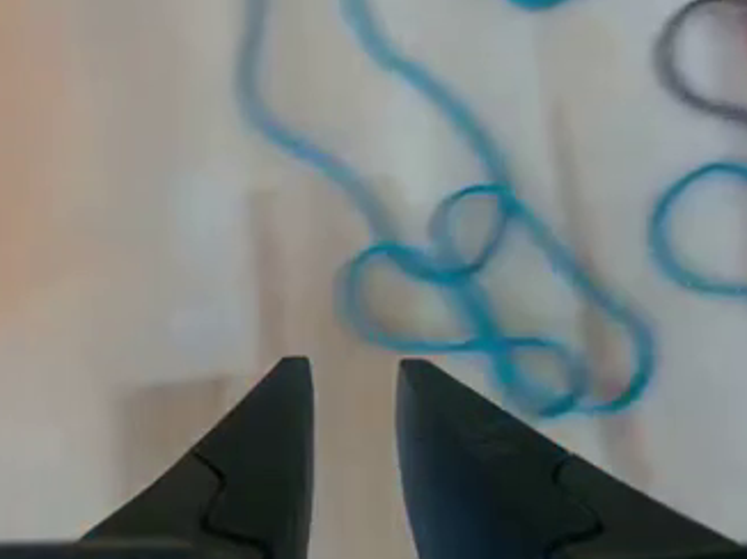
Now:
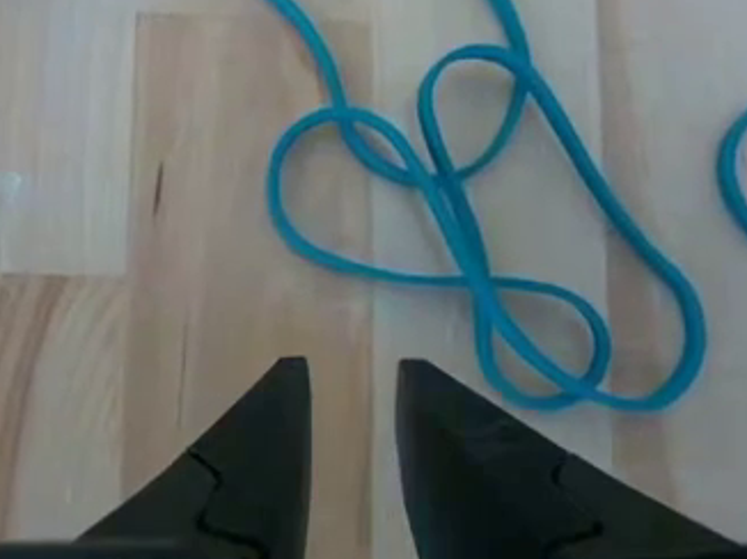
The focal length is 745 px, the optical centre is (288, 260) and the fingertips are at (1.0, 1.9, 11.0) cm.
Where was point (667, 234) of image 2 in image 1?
[619, 289]
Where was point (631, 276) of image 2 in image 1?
[596, 324]
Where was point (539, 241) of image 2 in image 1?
[529, 309]
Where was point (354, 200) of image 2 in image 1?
[402, 300]
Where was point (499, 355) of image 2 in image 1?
[508, 389]
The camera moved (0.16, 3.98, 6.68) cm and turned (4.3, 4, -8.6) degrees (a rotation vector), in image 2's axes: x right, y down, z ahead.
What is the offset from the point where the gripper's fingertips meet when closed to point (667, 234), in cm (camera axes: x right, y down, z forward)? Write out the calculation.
Same point in image 1: (619, 289)
Lens distortion: small
Without the rotation = (619, 289) rotated by (-4.3, -4, 8.6) degrees = (549, 388)
Shift in y = 388 - 234 = 154 px
Pixels from centre = 388 - 260 = 128 px
Depth = (focal length * move down - pixels from centre * move ahead) / shift = (745 * 3.98 - 128 * 6.68) / 154 = (2965.1 - 855.04) / 154 = 2110.06 / 154 = 13.7 cm
Right of the camera = (x - centre x) * depth / focal length = (667 - 288) * 13.7 / 745 = 7.0 cm
Down from the camera = (y - centre y) * depth / focal length = (234 - 260) * 13.7 / 745 = -0.5 cm
Offset = (right, down, depth) - fingertips = (7.0, -0.5, 13.7) - (1.0, 1.9, 11.0) = (6.0, -2.4, 2.7) cm
If I closed now, would that point be between the fingertips? no
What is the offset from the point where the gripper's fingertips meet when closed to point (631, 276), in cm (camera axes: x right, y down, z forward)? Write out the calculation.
Same point in image 1: (596, 324)
Lens distortion: small
Without the rotation = (596, 324) rotated by (-4.3, -4, 8.6) degrees = (523, 419)
Shift in y = 419 - 276 = 143 px
Pixels from centre = 419 - 260 = 159 px
Depth = (focal length * move down - pixels from centre * move ahead) / shift = (745 * 3.98 - 159 * 6.68) / 143 = (2965.1 - 1062.12) / 143 = 1902.98 / 143 = 13.3 cm
Right of the camera = (x - centre x) * depth / focal length = (631 - 288) * 13.3 / 745 = 6.1 cm
Down from the camera = (y - centre y) * depth / focal length = (276 - 260) * 13.3 / 745 = 0.3 cm
Offset = (right, down, depth) - fingertips = (6.1, 0.3, 13.3) - (1.0, 1.9, 11.0) = (5.1, -1.6, 2.3) cm
If I closed now, would that point be between the fingertips? no
